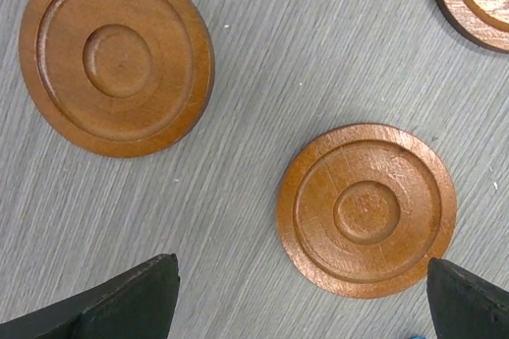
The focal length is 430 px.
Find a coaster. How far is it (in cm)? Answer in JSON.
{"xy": [116, 48], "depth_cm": 24.2}
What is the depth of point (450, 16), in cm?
23.2
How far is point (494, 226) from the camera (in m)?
0.269
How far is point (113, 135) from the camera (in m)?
0.251
